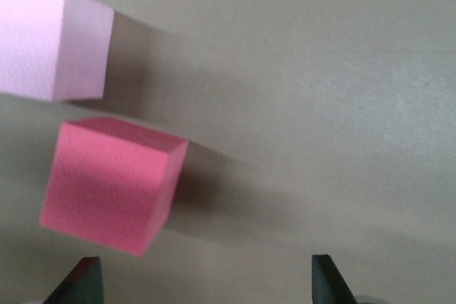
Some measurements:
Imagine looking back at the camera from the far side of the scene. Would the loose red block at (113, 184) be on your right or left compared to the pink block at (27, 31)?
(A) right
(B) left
(B) left
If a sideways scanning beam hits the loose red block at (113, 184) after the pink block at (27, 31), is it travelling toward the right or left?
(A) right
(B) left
(A) right
